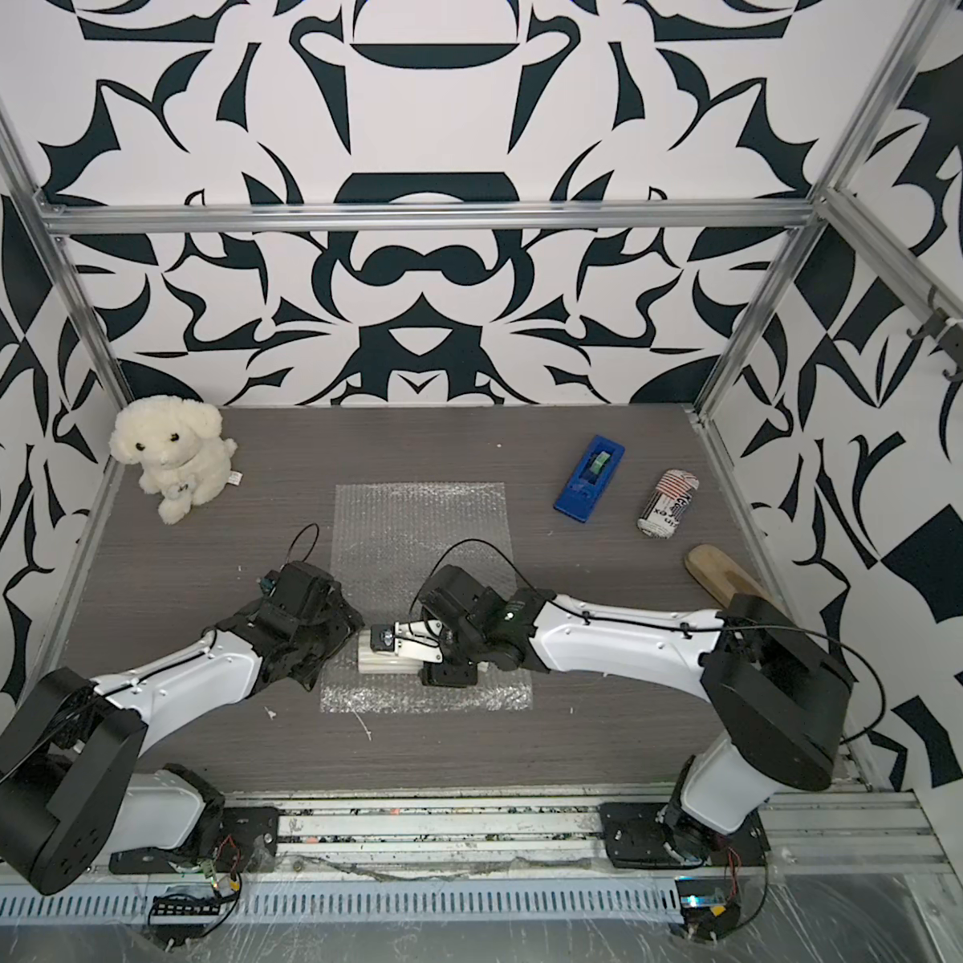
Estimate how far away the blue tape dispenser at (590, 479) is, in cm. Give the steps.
Edges: (568, 516), (612, 442)
True size ~ 15.8 cm
Size in pixels = sqrt((612 - 568)**2 + (516 - 442)**2) = 86 px
Focal length ~ 610 px
Depth = focal length * true size / size in pixels = 610 * 15.8 / 86 = 112.1 cm
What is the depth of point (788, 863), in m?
0.737
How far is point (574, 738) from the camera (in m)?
0.849
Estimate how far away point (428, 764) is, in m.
0.817
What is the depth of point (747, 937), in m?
0.696
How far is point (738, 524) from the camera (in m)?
1.079
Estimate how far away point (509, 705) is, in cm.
86.0
